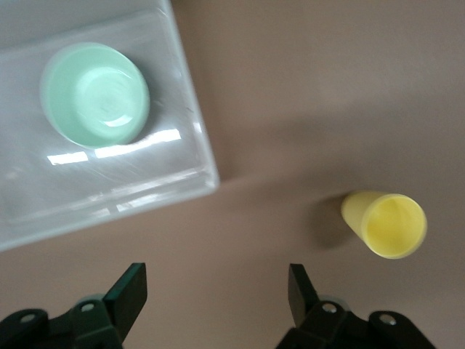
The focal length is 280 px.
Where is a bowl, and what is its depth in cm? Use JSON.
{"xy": [95, 94], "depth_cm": 36.7}
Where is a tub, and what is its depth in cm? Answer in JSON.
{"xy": [190, 109], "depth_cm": 37.5}
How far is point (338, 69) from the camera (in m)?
0.38
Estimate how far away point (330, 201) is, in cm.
40.4
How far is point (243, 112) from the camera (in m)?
0.38
